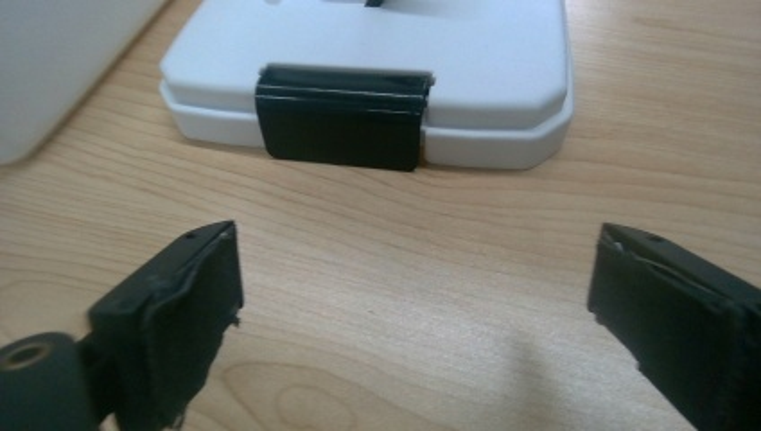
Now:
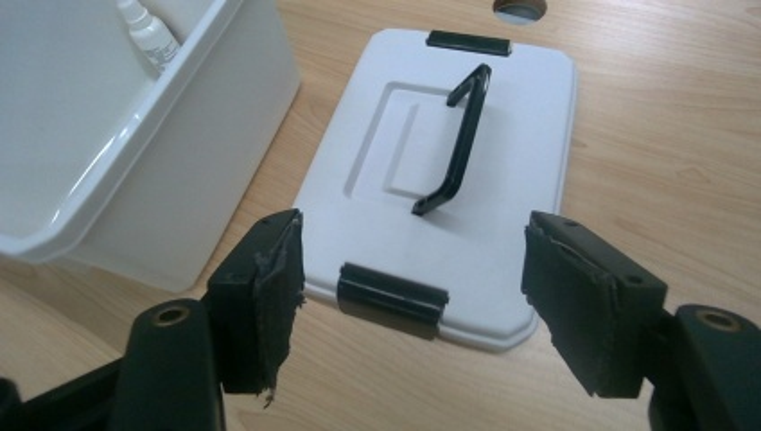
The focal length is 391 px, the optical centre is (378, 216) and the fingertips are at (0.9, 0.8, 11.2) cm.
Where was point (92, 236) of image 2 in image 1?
out of view
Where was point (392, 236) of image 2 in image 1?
[336, 31]
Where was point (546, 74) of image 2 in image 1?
out of view
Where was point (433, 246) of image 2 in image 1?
[400, 33]
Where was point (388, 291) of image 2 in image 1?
[338, 88]
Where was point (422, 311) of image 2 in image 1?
[396, 105]
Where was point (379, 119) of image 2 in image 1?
out of view
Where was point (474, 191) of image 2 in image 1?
out of view
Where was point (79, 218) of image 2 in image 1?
out of view
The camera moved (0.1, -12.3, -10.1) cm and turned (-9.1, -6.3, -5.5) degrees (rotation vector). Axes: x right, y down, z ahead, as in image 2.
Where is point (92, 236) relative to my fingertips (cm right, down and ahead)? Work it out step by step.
Same point in image 1: out of view, so can't triangulate
Depth ~ 19.8 cm
Right of the camera ~ -14.7 cm
Down from the camera ~ 1.0 cm
Offset = (right, down, depth) - fingertips = (-14.7, 1.0, 19.8) - (0.9, 0.8, 11.2) = (-15.6, 0.2, 8.6) cm
Is that point where the fingertips would close? no
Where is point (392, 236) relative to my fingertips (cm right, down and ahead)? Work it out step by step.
Same point in image 1: (336, 31)
Lens distortion: small
Corrected for the turn = (336, 31) rotated by (9.1, 6.3, 5.5) degrees = (400, -53)
Shift in y = -53 - 236 = -289 px
Pixels from centre = -53 - 216 = -269 px
Depth = (focal length * move down - pixels from centre * move ahead) / shift = (391 * (-12.3) - (-269) * (-10.1)) / (-289) = (-4809.3 - 2716.9) / (-289) = -7526.2 / (-289) = 26.0 cm
Right of the camera = (x - centre x) * depth / focal length = (392 - 378) * 26.0 / 391 = 0.9 cm
Down from the camera = (y - centre y) * depth / focal length = (236 - 216) * 26.0 / 391 = 1.3 cm
Offset = (right, down, depth) - fingertips = (0.9, 1.3, 26.0) - (0.9, 0.8, 11.2) = (0.0, 0.5, 14.8) cm
Is that point where the fingertips would close? no
